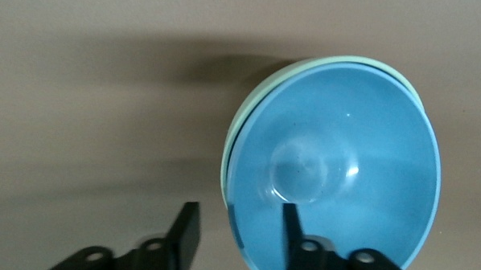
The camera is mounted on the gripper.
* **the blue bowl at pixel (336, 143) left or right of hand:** Right.
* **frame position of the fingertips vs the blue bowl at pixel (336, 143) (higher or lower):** Lower.
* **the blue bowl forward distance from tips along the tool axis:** 5.5 cm.
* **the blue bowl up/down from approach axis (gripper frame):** Up by 3.0 cm.
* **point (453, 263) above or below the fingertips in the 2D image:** Below.
